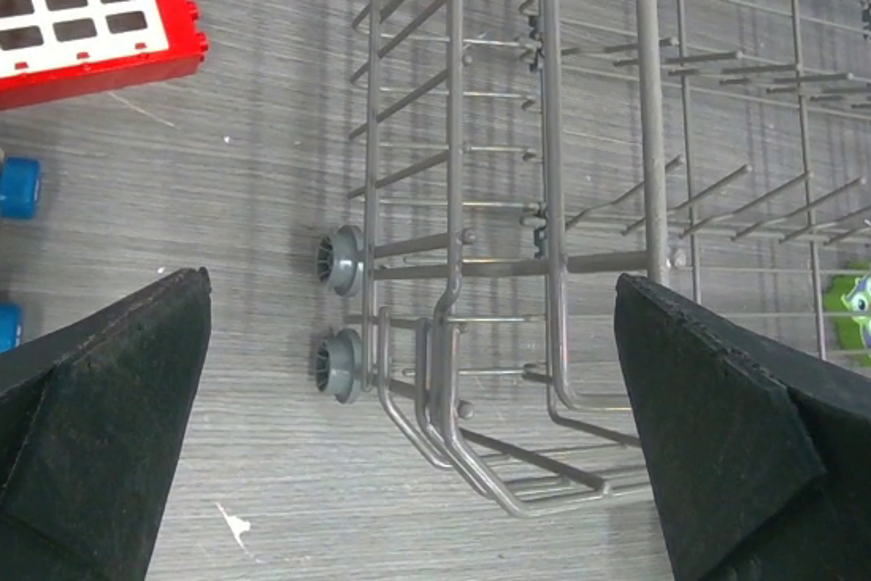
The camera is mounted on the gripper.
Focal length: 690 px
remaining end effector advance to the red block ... 6.9 inches.
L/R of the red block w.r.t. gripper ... Left.
